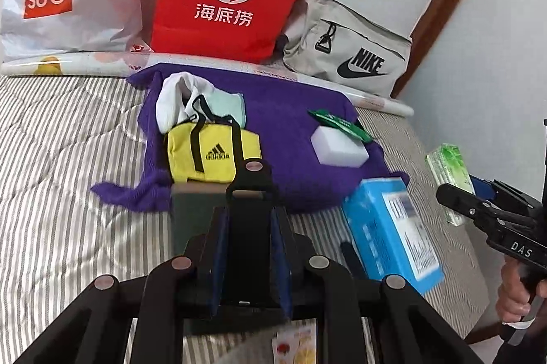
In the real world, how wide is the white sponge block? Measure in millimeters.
Approximately 50 mm

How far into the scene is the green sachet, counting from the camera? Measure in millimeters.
Approximately 383 mm

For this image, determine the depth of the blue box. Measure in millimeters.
Approximately 240 mm

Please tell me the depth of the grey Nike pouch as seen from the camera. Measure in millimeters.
Approximately 448 mm

